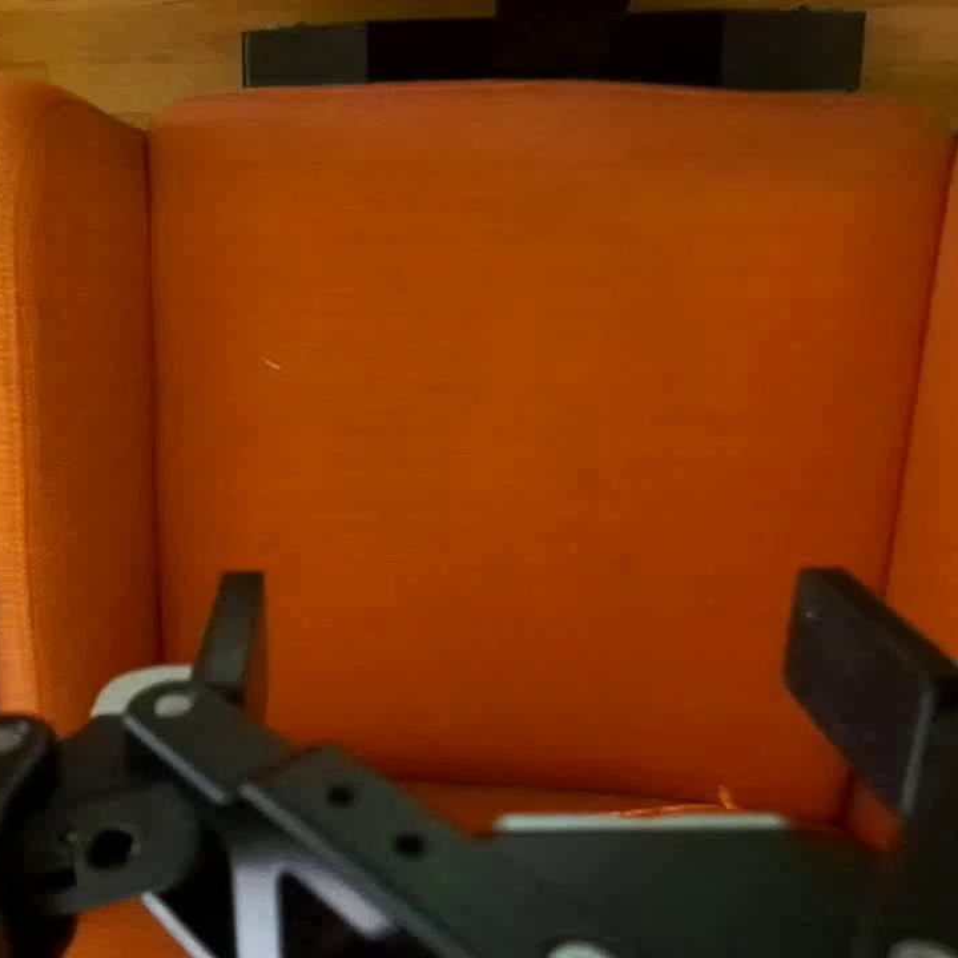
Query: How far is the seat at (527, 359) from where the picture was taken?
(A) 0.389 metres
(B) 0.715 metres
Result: (B)
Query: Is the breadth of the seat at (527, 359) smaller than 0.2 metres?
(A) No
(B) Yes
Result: (A)
